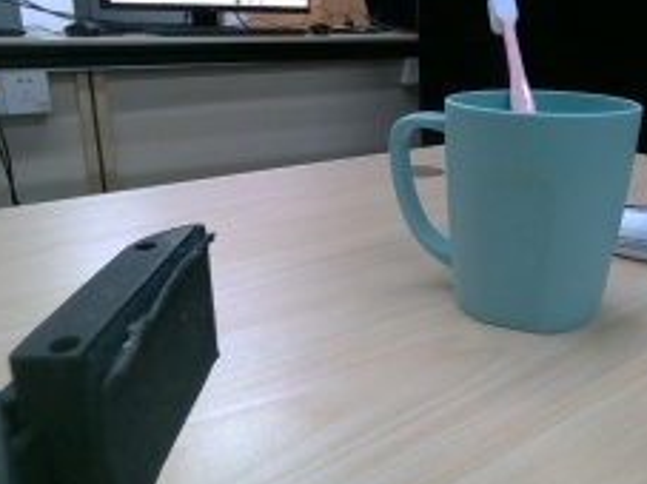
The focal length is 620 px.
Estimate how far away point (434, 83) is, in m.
1.52
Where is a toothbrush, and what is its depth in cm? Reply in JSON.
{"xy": [500, 4], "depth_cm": 33.3}
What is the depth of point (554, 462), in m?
0.20
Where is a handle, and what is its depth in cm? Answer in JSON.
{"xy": [420, 121], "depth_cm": 30.2}
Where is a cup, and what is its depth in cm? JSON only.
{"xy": [537, 163], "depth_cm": 24.9}
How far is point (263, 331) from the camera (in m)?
0.28
